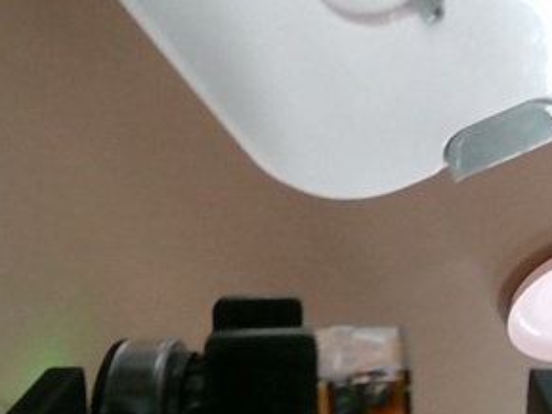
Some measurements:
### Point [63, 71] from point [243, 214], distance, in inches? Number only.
7.4

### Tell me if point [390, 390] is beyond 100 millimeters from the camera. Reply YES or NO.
YES

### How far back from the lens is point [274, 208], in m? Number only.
0.621

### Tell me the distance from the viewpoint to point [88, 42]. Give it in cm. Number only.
49.7

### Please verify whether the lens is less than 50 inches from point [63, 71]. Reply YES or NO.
YES

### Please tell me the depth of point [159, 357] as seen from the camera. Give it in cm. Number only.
15.3

